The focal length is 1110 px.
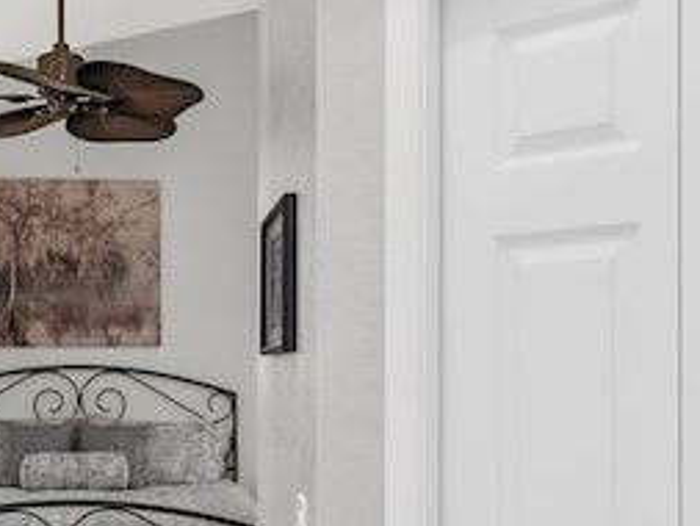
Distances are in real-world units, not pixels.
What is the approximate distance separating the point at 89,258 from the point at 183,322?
0.63m

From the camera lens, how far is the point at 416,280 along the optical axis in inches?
64.7

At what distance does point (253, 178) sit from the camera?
6.27 metres

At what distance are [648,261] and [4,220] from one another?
5.07 meters

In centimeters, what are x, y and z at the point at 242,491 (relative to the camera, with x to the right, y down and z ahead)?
(-54, 113, 540)

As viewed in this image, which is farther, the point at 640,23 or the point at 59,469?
the point at 59,469

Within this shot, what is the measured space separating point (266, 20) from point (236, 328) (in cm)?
370

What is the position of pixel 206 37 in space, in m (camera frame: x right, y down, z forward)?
(-0.81, -1.25, 6.32)

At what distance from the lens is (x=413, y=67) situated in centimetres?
167

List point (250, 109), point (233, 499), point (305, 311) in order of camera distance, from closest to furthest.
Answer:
point (305, 311), point (233, 499), point (250, 109)

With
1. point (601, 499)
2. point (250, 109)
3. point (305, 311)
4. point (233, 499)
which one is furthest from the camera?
point (250, 109)

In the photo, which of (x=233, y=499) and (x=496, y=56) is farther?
(x=233, y=499)

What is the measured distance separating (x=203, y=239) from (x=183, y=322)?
477 mm

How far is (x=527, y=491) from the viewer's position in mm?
1597

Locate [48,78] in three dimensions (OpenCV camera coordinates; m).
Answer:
(-1.00, -0.61, 3.68)

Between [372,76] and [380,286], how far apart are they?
1.04 feet

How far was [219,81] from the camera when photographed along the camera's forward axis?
629 centimetres

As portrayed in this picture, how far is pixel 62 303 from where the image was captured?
6.06 m

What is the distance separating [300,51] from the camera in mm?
2022

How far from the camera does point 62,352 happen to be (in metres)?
6.04

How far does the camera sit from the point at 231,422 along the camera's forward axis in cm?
606

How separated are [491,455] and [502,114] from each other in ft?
1.62

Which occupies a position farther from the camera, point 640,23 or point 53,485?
point 53,485
